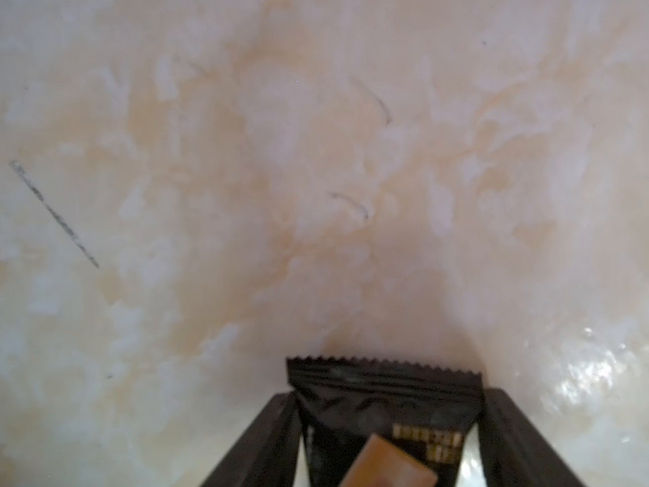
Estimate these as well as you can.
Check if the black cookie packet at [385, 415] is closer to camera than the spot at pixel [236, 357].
yes
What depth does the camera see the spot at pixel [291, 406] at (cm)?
9 centimeters
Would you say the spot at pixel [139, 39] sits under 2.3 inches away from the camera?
no
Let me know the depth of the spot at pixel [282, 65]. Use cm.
10 centimeters
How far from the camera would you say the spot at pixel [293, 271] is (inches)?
4 inches
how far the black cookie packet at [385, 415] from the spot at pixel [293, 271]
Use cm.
5 centimeters
